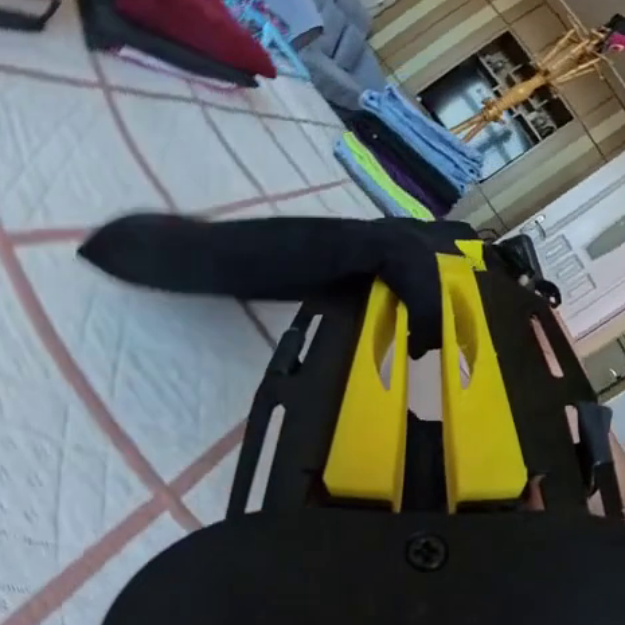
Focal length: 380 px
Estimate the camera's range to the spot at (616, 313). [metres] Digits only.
2.362

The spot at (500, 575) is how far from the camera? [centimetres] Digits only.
4.3

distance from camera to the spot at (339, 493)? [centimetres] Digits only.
6.7

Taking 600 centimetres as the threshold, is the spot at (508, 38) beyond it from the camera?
No.

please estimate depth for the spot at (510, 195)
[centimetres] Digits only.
400.8

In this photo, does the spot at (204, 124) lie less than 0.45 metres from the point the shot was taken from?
No.

